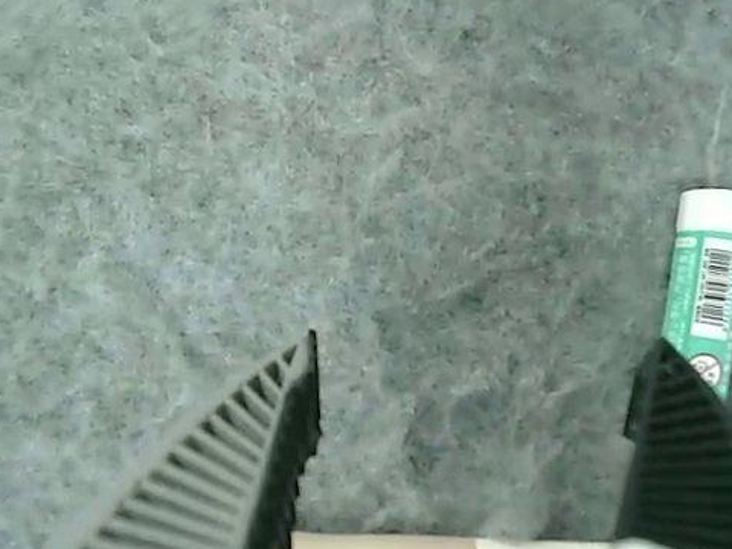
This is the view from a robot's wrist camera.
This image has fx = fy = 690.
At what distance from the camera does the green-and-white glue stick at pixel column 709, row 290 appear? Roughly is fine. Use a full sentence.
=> From the lens, the green-and-white glue stick at pixel column 709, row 290 is about 0.19m away.
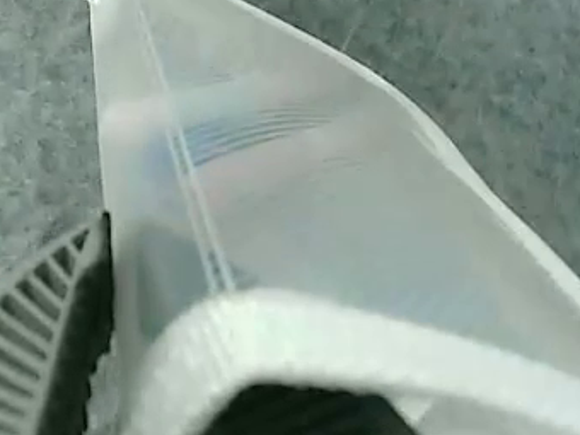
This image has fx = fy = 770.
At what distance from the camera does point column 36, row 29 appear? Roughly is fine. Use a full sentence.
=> From the lens, point column 36, row 29 is about 0.26m away.
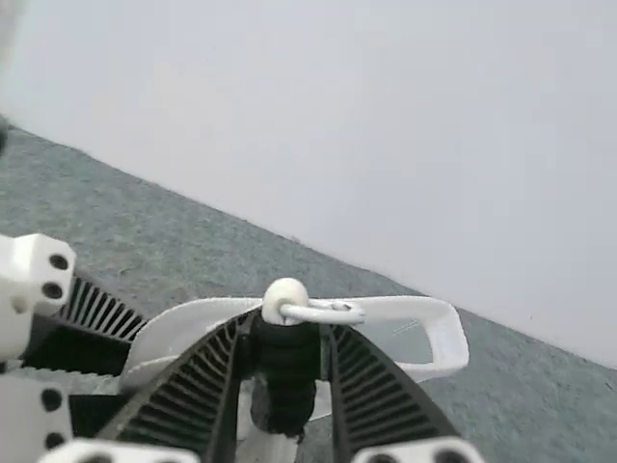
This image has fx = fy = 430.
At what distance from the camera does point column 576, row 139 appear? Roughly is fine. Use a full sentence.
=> From the lens, point column 576, row 139 is about 0.47m away.
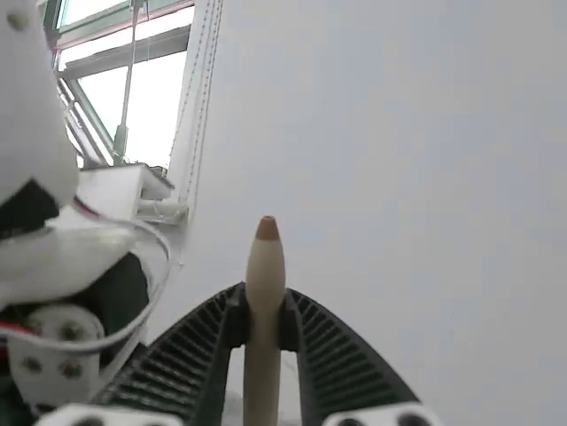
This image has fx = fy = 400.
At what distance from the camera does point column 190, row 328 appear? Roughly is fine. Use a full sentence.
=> From the lens, point column 190, row 328 is about 0.10m away.
